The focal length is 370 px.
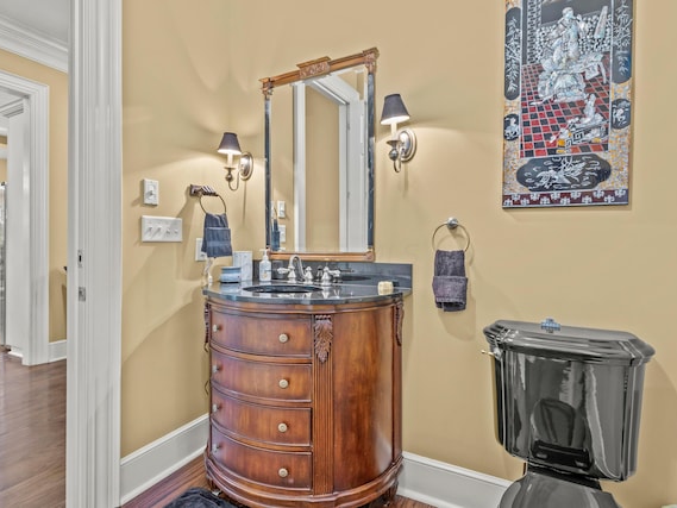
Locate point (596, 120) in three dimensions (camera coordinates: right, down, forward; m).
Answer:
(0.98, -0.50, 1.39)

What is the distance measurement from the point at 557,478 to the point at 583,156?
3.73ft

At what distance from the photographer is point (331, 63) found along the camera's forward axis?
1.96 meters

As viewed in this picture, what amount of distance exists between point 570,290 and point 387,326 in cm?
74

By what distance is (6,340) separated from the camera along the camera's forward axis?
403 cm

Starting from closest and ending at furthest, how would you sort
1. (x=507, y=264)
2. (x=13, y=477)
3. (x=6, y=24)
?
(x=507, y=264)
(x=13, y=477)
(x=6, y=24)

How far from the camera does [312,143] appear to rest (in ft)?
6.89

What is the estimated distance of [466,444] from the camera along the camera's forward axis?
1.63m

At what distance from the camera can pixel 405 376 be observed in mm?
1773

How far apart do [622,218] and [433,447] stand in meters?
1.24

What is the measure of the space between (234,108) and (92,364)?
63.1 inches

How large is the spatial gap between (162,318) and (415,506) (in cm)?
150

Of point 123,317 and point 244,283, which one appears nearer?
point 123,317

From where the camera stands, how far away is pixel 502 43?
156 cm

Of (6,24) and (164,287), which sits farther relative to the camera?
(6,24)

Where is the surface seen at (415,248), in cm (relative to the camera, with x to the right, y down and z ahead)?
(37, -3, 177)

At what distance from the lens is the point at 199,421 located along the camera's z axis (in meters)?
2.09

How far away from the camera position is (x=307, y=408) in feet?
4.85

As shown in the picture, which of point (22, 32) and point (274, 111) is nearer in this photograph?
point (274, 111)

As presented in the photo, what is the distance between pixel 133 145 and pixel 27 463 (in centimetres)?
175

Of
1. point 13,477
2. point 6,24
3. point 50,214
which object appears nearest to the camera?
point 13,477

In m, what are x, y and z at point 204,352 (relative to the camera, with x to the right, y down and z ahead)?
(-0.78, 0.57, 2.16)

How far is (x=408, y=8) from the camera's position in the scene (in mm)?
1752
